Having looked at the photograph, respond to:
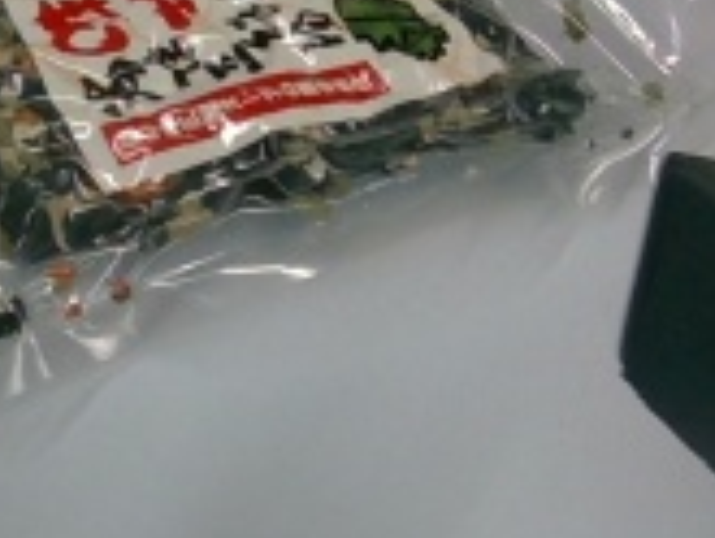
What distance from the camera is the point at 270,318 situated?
221 mm

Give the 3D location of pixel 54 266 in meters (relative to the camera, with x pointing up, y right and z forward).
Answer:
(0.000, -0.066, 0.199)

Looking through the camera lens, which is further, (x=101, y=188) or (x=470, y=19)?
(x=470, y=19)

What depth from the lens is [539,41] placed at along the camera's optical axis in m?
0.29

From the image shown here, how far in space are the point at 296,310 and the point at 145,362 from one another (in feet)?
0.13

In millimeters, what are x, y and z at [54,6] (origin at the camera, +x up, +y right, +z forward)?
(72, -82, 245)

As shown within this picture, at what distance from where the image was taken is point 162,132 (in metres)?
0.23

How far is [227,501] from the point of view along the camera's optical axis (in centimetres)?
19.1

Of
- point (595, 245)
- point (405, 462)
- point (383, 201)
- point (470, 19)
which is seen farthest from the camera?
point (470, 19)

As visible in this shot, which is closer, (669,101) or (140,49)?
(140,49)

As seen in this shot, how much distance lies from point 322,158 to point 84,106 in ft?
0.20

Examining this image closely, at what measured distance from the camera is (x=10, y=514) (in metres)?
0.18

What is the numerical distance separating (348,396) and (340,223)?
1.66 inches

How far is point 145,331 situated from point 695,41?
0.21 metres

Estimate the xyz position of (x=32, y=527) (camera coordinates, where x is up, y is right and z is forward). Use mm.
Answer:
(-51, -63, 176)

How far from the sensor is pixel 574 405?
229mm

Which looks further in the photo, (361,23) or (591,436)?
(361,23)

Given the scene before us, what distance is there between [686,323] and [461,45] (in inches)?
7.55

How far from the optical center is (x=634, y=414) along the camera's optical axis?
0.23 metres

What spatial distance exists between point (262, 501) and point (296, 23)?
132 millimetres

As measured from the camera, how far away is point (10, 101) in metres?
0.22

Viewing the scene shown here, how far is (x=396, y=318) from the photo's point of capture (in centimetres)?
23.0

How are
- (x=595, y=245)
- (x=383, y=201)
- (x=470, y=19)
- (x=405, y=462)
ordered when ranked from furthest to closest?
1. (x=470, y=19)
2. (x=595, y=245)
3. (x=383, y=201)
4. (x=405, y=462)
